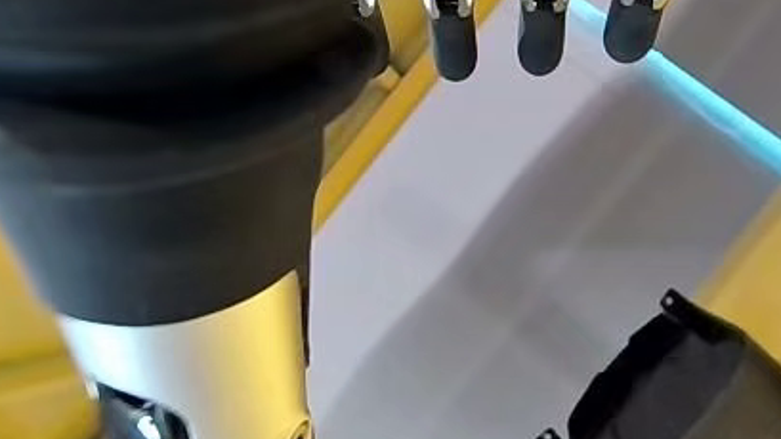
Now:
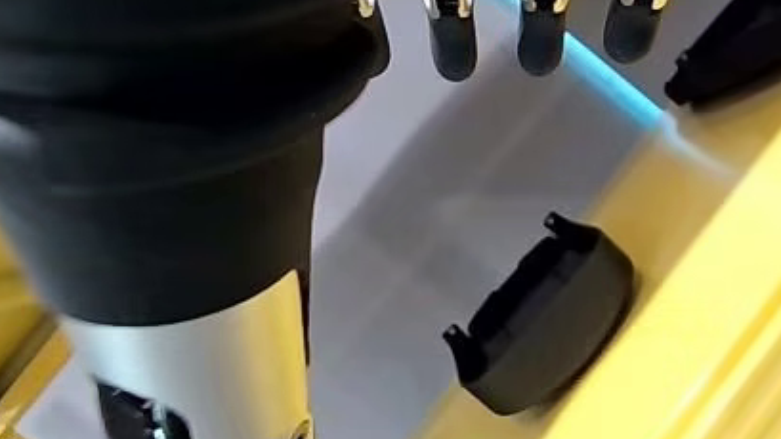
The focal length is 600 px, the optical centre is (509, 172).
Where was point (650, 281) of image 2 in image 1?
out of view
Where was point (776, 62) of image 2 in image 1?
out of view
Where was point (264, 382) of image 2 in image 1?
on the gripper
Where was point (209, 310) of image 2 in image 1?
on the gripper
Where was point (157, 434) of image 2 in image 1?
on the gripper
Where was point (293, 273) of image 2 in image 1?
on the gripper
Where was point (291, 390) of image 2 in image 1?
on the gripper
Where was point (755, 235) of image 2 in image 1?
out of view
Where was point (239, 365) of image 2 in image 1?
on the gripper
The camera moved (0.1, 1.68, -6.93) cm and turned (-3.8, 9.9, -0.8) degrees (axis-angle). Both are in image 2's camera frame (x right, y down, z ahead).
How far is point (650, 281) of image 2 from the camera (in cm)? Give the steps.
Match in image 1: out of view, so can't triangulate
Estimated depth: about 32.5 cm
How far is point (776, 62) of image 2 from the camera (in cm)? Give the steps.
Match in image 1: out of view, so can't triangulate
Estimated depth: about 36.1 cm
